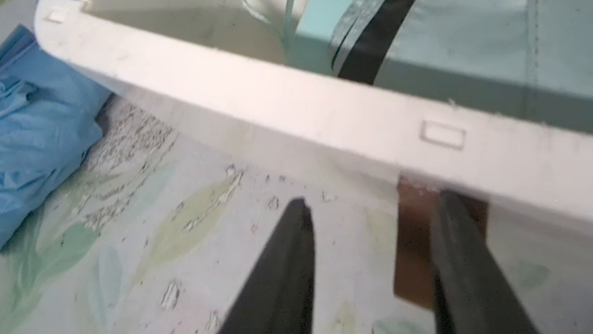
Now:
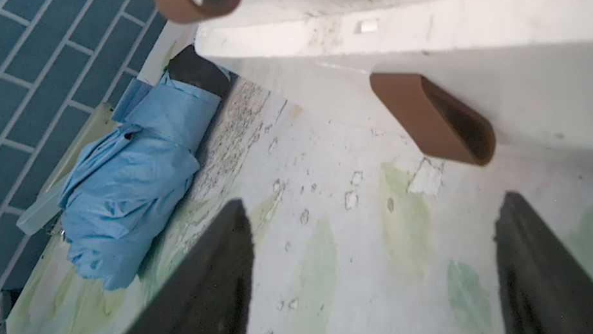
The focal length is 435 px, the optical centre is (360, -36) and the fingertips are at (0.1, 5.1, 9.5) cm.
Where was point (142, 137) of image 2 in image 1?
[40, 99]
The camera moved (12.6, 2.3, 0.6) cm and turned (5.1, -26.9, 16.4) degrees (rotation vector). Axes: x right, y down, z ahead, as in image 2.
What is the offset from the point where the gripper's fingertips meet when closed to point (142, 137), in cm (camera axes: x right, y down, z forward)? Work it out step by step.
In image 1: (40, 99)
Lens distortion: small
Without the rotation = (40, 99) rotated by (-5.1, 26.9, -16.4) degrees = (326, 163)
Disparity in x = 326 - 142 = 184 px
Pixels from centre = 326 - 360 = -34 px
Depth = (focal length × move right - pixels from centre × move ahead) / disparity = (435 × 12.6 - (-34) × 0.6) / 184 = (5481 - (-20.4)) / 184 = 5501.4 / 184 = 29.9 cm
Right of the camera ≈ -15.1 cm
Down from the camera ≈ 11.1 cm
Offset = (right, down, depth) - fingertips = (-15.1, 11.1, 29.9) - (0.1, 5.1, 9.5) = (-15.2, 6.0, 20.4) cm
Between the fingers? no
